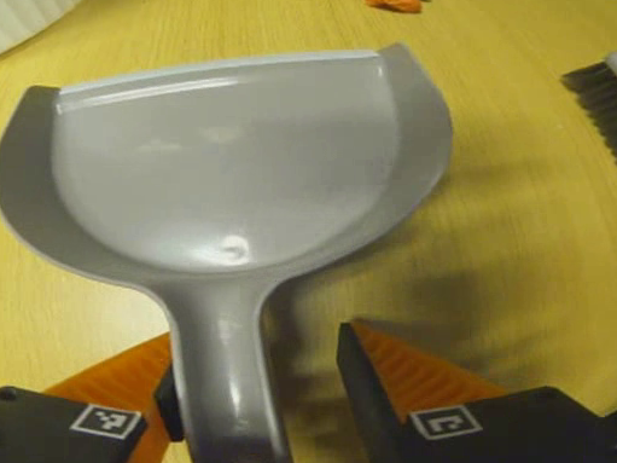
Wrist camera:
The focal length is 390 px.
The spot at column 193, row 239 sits 176 mm from the camera.
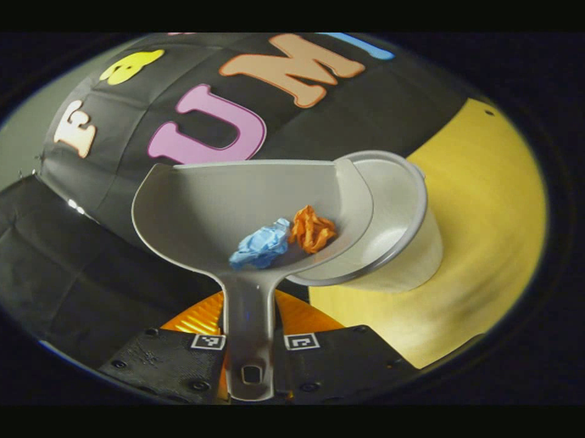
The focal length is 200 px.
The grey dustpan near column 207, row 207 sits 140 mm from the camera.
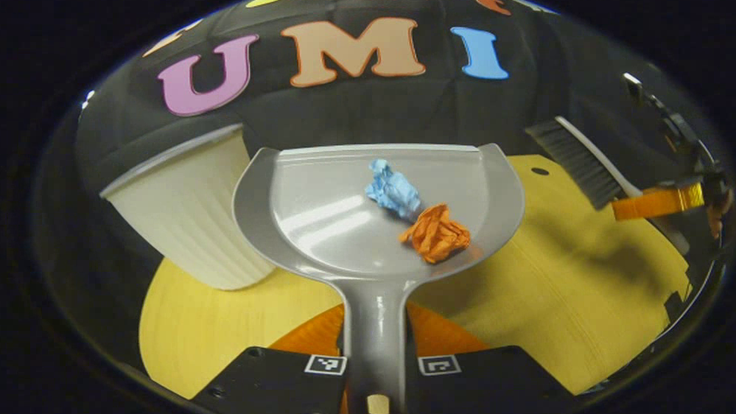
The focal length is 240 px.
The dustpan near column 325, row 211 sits 166 mm from the camera.
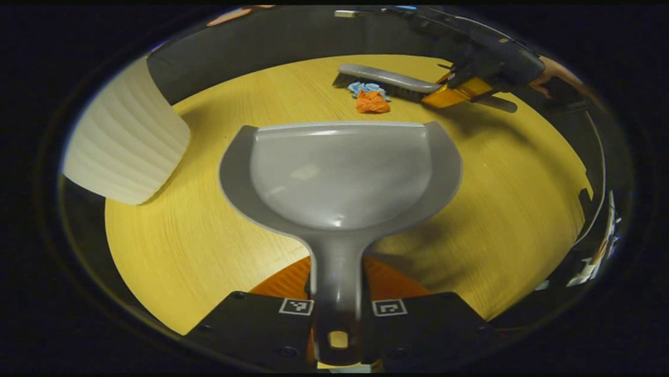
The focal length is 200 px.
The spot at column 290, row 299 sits 77 mm from the camera.
